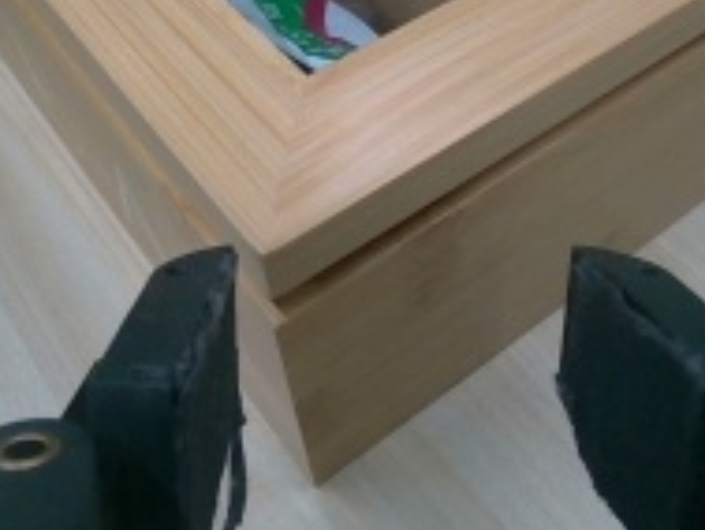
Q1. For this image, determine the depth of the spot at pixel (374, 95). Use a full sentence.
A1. Along the camera's viewing axis, the spot at pixel (374, 95) is 12.0 cm out.

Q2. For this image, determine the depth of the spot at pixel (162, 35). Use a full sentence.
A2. Along the camera's viewing axis, the spot at pixel (162, 35) is 12.8 cm out.

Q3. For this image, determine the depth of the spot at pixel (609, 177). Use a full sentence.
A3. Along the camera's viewing axis, the spot at pixel (609, 177) is 16.3 cm out.

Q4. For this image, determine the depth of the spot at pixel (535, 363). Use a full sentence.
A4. Along the camera's viewing axis, the spot at pixel (535, 363) is 19.6 cm out.

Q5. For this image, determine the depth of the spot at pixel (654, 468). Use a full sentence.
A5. Along the camera's viewing axis, the spot at pixel (654, 468) is 7.9 cm out.

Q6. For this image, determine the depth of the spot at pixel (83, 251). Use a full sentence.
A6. Along the camera's viewing axis, the spot at pixel (83, 251) is 22.0 cm out.

